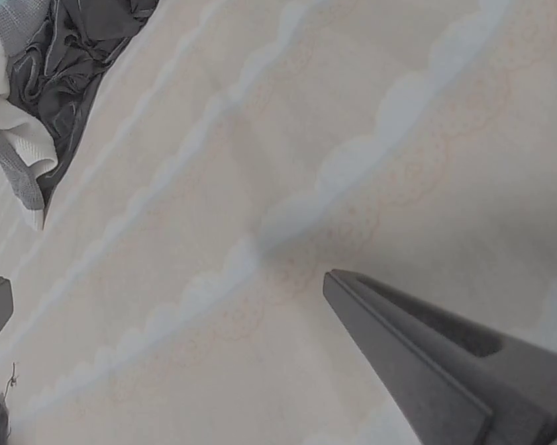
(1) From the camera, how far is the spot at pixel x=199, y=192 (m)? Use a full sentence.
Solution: The distance from the camera to the spot at pixel x=199, y=192 is 0.17 m.
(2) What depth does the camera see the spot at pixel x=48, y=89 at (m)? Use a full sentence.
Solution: The spot at pixel x=48, y=89 has a depth from the camera of 0.27 m.
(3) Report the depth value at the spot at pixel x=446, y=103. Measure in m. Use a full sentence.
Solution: In this image, the depth of the spot at pixel x=446, y=103 is roughly 0.11 m.
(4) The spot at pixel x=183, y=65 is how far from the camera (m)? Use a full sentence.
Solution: Looking through the camera, the spot at pixel x=183, y=65 is about 0.21 m away.
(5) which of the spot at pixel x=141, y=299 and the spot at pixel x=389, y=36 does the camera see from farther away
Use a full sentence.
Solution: Of the spot at pixel x=141, y=299 and the spot at pixel x=389, y=36, the one farther from the camera is the spot at pixel x=141, y=299.
